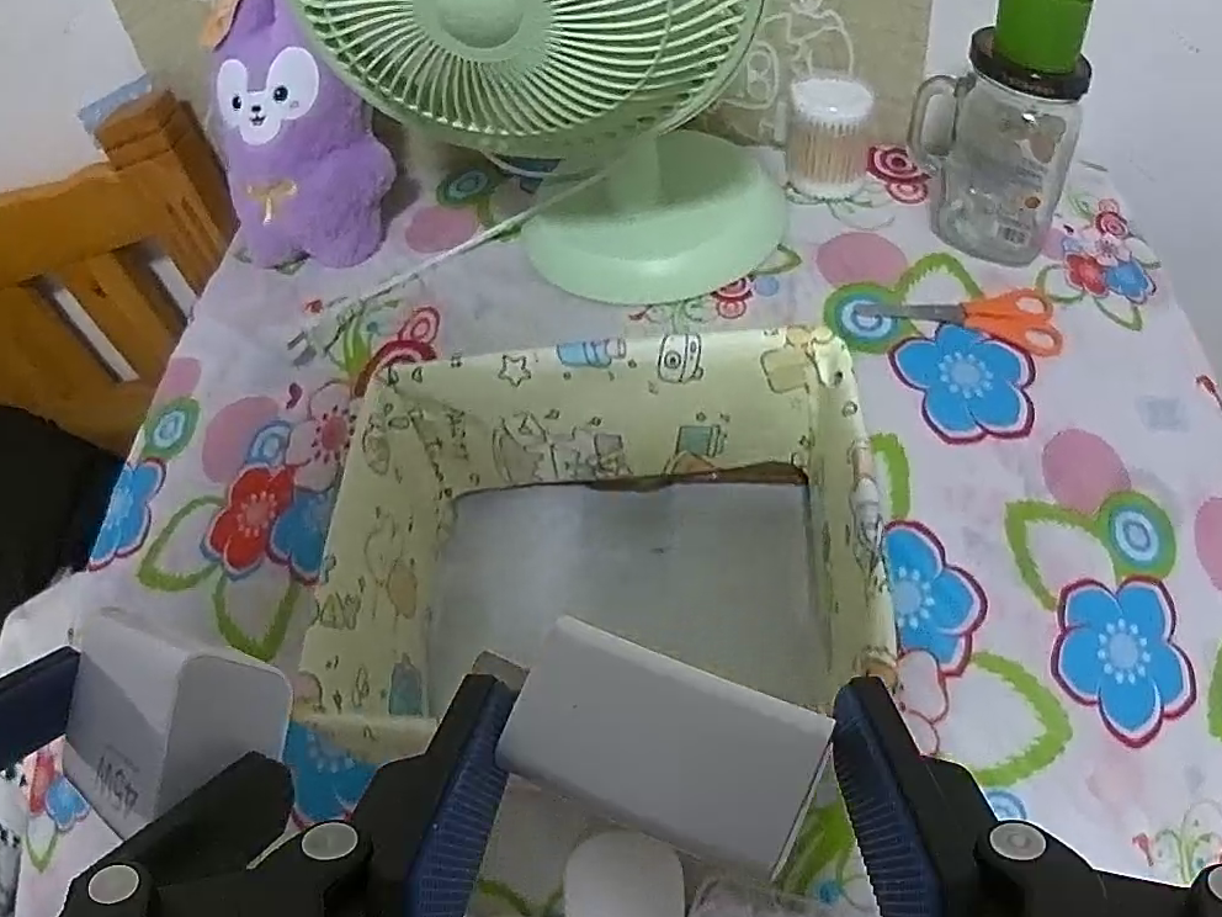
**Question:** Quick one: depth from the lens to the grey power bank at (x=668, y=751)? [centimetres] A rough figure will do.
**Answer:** 10

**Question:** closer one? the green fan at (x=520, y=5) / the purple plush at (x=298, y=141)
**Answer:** green fan

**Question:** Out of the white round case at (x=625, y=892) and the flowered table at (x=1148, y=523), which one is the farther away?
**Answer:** flowered table

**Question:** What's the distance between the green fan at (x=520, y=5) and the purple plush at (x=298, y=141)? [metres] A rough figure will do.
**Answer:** 0.26

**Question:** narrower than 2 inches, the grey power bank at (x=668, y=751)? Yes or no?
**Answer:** yes

